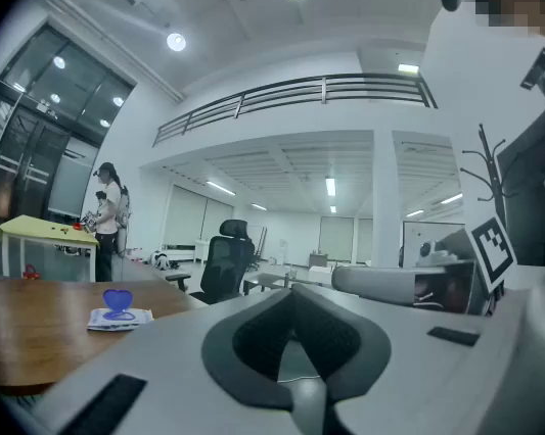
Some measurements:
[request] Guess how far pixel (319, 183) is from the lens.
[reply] about 369.9 cm
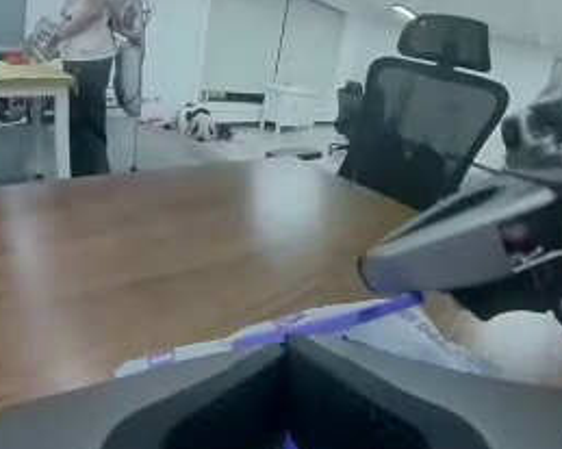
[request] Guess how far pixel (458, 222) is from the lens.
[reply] about 14.4 cm
